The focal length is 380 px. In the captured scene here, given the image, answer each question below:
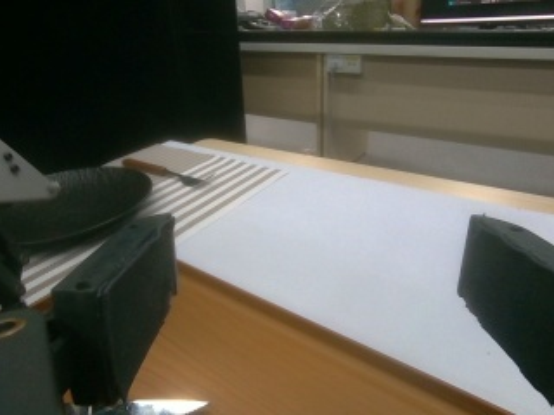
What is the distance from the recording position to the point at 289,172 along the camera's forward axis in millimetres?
588

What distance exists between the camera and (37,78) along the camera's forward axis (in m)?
0.601

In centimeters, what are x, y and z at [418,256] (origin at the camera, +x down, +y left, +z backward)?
(5.0, -14.3, -37.8)

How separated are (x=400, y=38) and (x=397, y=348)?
1185 mm

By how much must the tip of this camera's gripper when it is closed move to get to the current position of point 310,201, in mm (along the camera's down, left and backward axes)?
(-14, -34, -385)

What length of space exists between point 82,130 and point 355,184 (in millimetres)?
495

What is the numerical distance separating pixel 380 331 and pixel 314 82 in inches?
50.94

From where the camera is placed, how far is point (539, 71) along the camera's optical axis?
3.568ft

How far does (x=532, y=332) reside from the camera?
77 mm

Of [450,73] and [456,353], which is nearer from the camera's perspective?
[456,353]

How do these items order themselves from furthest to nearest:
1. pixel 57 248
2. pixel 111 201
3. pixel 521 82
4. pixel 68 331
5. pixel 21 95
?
pixel 521 82 → pixel 21 95 → pixel 111 201 → pixel 57 248 → pixel 68 331

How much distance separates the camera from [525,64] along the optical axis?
109.4 cm

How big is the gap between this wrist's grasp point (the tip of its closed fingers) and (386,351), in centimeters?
20.3

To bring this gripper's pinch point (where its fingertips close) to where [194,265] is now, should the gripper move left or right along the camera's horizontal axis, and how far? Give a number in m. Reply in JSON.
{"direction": "left", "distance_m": 0.093}

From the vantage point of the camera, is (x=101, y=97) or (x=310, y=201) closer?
(x=310, y=201)

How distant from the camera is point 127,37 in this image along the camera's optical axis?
2.383 feet

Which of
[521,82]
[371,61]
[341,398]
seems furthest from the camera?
[371,61]

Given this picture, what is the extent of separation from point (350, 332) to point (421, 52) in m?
1.144

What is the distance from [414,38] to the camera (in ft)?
3.899

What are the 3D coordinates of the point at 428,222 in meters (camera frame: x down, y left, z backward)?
(0.017, -0.177, -0.436)

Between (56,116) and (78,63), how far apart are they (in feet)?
0.336

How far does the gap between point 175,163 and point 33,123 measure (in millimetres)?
231

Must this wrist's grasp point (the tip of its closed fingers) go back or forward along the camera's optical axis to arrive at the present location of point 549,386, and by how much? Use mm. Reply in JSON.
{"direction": "back", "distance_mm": 39}

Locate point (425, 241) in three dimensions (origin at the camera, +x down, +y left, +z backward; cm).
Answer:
(3.6, -15.9, -40.0)

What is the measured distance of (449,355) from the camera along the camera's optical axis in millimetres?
268

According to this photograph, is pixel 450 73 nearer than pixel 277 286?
No

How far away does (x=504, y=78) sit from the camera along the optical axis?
1134 mm
